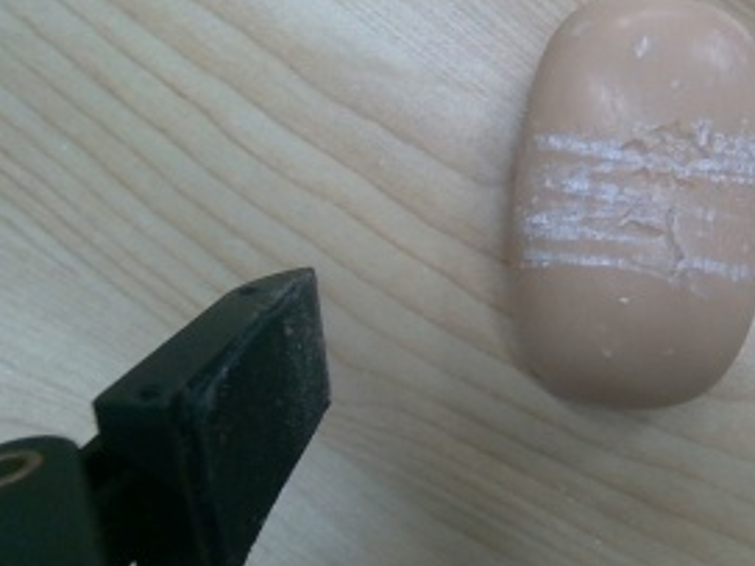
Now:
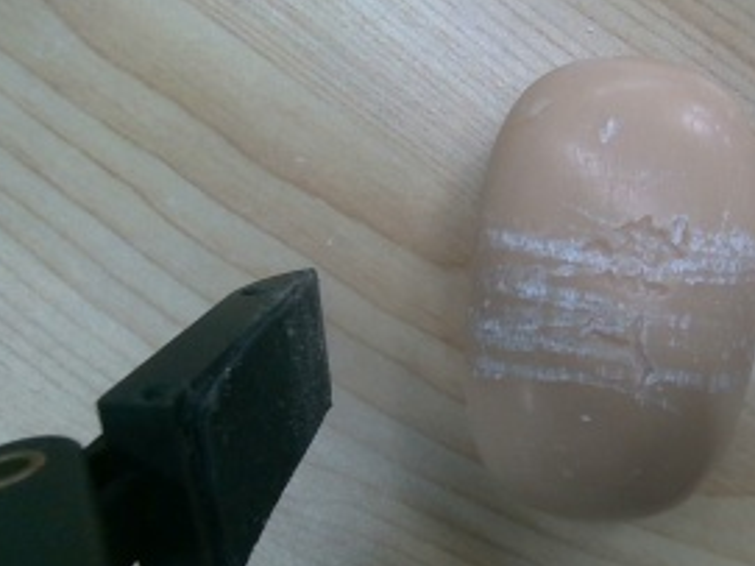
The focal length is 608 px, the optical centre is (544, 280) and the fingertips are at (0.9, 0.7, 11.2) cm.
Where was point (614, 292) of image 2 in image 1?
[648, 187]
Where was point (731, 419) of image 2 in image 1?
[749, 310]
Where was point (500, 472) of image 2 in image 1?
[545, 354]
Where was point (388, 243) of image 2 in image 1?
[435, 163]
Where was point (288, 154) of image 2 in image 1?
[345, 81]
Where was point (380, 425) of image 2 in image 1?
[424, 331]
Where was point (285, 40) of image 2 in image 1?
out of view
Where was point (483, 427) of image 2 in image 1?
[529, 316]
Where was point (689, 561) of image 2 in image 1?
[707, 462]
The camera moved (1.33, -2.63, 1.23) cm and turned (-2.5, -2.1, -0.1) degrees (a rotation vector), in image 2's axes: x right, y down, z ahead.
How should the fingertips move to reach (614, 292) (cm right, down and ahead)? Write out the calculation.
Match in image 1: (648, 187)
Lens distortion: small
With the camera's turn undone = (648, 187) rotated by (2.5, 2.1, 0.1) degrees = (672, 159)
Shift in y = 159 - 292 = -133 px
Pixels from centre = 159 - 280 = -121 px
Depth = (focal length * move down - pixels from centre * move ahead) / shift = (608 * (-2.63) - (-121) * 1.23) / (-133) = (-1599.04 - (-148.83)) / (-133) = -1450.21 / (-133) = 10.9 cm
Right of the camera = (x - centre x) * depth / focal length = (614 - 544) * 10.9 / 608 = 1.3 cm
Down from the camera = (y - centre y) * depth / focal length = (292 - 280) * 10.9 / 608 = 0.2 cm
Offset = (right, down, depth) - fingertips = (1.3, 0.2, 10.9) - (0.9, 0.7, 11.2) = (0.4, -0.5, -0.3) cm
Between the fingers? yes
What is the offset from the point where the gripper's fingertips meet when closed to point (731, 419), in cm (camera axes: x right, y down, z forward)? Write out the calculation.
Match in image 1: (749, 310)
Lens distortion: small
With the camera's turn undone = (749, 310) rotated by (2.5, 2.1, 0.1) degrees = (774, 284)
Shift in y = 284 - 419 = -135 px
Pixels from centre = 284 - 280 = 4 px
Depth = (focal length * move down - pixels from centre * move ahead) / shift = (608 * (-2.63) - 4 * 1.23) / (-135) = (-1599.04 - 4.92) / (-135) = -1603.96 / (-135) = 11.9 cm
Right of the camera = (x - centre x) * depth / focal length = (731 - 544) * 11.9 / 608 = 3.7 cm
Down from the camera = (y - centre y) * depth / focal length = (419 - 280) * 11.9 / 608 = 2.7 cm
Offset = (right, down, depth) - fingertips = (3.7, 2.7, 11.9) - (0.9, 0.7, 11.2) = (2.8, 2.0, 0.7) cm
Between the fingers? no
